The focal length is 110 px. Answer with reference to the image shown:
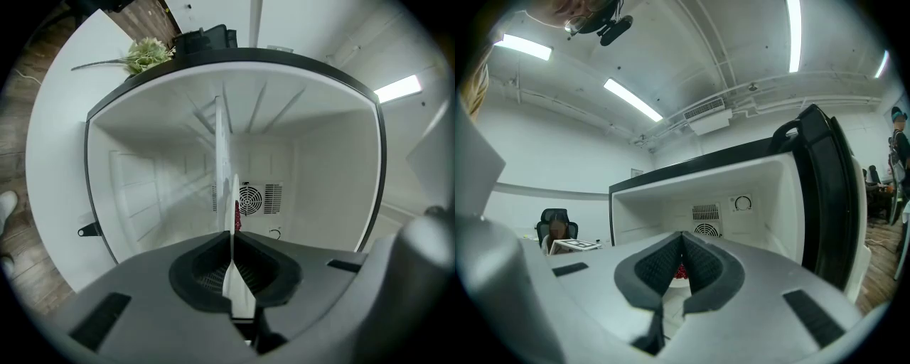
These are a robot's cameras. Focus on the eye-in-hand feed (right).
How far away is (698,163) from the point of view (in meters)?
0.141

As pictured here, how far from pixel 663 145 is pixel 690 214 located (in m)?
3.482

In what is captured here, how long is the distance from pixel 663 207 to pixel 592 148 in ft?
8.639

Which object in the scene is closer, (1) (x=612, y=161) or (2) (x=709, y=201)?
(2) (x=709, y=201)

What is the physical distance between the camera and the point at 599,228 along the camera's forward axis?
1838 millimetres

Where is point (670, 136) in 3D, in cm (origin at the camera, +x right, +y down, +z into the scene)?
(-36.8, -137.3, 322.1)

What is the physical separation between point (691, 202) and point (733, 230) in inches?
6.18

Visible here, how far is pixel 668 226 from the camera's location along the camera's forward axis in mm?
393

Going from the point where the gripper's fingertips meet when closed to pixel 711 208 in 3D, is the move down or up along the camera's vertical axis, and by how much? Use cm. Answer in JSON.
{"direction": "down", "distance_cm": 3.5}

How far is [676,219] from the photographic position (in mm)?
382

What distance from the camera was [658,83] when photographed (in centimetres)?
170.8

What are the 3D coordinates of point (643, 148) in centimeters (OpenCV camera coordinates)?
(-130.9, -104.7, 336.5)

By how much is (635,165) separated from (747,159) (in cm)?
326.2

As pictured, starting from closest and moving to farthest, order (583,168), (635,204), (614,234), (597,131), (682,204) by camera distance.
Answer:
(614,234)
(635,204)
(682,204)
(583,168)
(597,131)

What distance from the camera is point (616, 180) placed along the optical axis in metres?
2.415

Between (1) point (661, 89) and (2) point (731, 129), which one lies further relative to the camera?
(2) point (731, 129)

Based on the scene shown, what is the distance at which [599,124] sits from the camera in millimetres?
2038

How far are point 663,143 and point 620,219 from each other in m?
3.496

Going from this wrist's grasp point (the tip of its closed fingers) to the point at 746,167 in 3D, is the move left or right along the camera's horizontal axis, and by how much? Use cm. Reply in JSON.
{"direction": "right", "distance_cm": 8.0}

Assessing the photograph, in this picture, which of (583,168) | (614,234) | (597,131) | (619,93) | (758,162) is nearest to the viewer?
(758,162)

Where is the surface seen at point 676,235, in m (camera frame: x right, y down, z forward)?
(-0.005, 0.054, 0.098)

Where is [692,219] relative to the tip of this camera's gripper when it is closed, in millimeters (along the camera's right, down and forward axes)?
(42, 78, 241)

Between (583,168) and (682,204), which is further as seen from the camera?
(583,168)

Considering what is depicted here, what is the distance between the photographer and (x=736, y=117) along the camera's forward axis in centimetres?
229.6

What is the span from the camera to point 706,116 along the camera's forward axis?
2.094 meters

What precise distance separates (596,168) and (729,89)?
10.231 ft

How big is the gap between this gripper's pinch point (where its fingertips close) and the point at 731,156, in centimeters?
10.5
